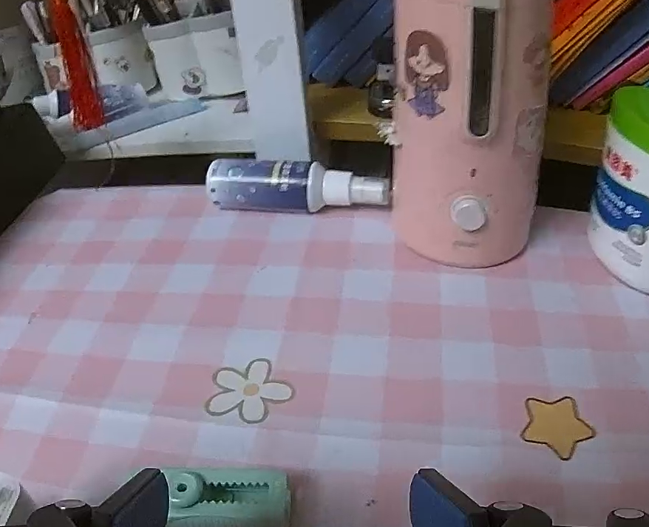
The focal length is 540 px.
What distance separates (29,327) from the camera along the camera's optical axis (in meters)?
0.30

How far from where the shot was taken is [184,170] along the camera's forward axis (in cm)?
45.6

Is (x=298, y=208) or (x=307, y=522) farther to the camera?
(x=298, y=208)

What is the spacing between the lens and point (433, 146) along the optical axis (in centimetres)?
28.4

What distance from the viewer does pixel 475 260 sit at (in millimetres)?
314

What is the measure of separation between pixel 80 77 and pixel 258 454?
0.30 meters

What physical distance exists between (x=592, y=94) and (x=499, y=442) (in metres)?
0.31

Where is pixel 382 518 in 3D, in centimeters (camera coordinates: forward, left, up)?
(19.9, -2.4, -9.8)

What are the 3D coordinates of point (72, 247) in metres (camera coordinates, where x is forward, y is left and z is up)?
(0.366, 0.177, 0.015)

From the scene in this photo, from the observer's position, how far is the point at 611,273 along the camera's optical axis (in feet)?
1.01

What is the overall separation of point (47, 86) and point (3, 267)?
12.56 inches

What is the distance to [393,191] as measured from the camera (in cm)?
33.9

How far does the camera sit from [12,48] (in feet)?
1.83

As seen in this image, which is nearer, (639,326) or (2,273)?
(639,326)

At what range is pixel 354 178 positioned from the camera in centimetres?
36.0

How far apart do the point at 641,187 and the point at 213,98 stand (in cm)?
42.9

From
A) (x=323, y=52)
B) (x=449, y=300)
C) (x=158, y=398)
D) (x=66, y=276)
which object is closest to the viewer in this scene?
(x=158, y=398)

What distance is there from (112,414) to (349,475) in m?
0.12

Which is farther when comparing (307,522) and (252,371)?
(252,371)

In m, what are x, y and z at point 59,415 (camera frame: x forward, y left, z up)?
(0.246, 0.132, -0.073)

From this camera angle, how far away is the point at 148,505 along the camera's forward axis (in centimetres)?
11.4

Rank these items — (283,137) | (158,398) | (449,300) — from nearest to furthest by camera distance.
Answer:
(158,398) < (449,300) < (283,137)

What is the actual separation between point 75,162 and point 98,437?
0.34 m
